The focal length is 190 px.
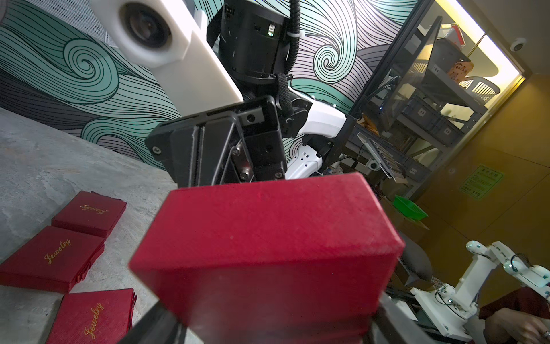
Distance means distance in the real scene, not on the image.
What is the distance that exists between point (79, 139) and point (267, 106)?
0.710 metres

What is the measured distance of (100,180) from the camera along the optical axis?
0.494m

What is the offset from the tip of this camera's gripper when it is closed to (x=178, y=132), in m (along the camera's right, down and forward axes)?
(-0.062, -0.077, 0.033)

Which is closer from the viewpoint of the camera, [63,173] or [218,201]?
[218,201]

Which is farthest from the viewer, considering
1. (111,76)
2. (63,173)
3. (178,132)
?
(111,76)

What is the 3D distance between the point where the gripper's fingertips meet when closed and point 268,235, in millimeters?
45

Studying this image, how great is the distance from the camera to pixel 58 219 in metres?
0.340

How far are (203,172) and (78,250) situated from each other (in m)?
0.369

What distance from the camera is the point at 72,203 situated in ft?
1.231

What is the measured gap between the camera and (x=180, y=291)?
2.58 inches

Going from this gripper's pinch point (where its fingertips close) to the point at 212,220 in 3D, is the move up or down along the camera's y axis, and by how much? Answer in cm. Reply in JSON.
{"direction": "up", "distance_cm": 3.5}

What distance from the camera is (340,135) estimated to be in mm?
442

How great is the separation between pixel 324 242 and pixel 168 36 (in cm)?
12.1

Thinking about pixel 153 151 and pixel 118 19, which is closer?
pixel 118 19

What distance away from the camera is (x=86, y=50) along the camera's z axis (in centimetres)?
53.3

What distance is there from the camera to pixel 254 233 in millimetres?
65

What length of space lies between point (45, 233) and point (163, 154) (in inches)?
13.96

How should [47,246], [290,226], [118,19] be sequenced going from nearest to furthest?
[290,226]
[118,19]
[47,246]

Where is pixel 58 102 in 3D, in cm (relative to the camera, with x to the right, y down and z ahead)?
(-63.4, -20.4, 57.3)

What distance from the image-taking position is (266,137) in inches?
6.15

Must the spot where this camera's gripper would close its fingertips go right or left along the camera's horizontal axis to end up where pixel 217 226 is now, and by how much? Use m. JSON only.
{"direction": "left", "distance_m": 0.019}

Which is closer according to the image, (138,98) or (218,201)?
(218,201)

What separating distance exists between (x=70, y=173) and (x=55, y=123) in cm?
26.4

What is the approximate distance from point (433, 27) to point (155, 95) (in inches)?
30.56

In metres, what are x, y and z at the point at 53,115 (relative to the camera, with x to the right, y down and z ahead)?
(-0.663, -0.170, 0.584)

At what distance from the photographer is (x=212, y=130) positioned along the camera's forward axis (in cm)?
12.4

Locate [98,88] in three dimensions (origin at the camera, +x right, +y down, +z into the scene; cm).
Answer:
(-51.6, -24.3, 57.5)
